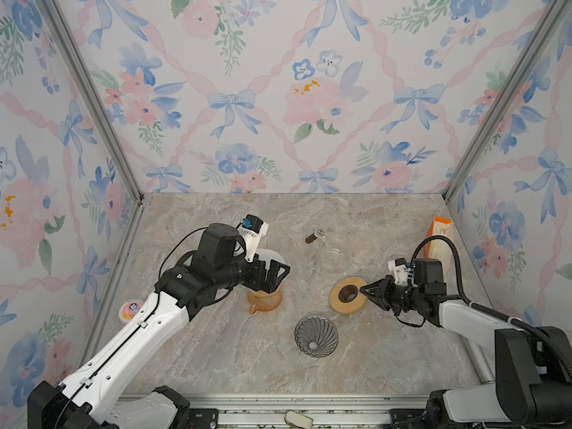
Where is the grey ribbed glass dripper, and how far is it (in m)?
(316, 335), 0.858 m
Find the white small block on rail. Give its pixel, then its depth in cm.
(297, 420), 74.1 cm
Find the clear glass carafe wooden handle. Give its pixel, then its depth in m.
(312, 236), 1.011 m
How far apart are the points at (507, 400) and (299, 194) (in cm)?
90.0
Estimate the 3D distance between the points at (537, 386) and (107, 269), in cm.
110.3
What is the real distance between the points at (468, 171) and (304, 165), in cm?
57.2
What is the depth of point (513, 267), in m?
0.93
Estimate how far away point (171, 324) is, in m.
0.49
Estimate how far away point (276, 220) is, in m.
1.16
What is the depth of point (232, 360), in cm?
84.8
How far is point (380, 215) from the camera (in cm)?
117.9
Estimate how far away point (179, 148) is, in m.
1.11
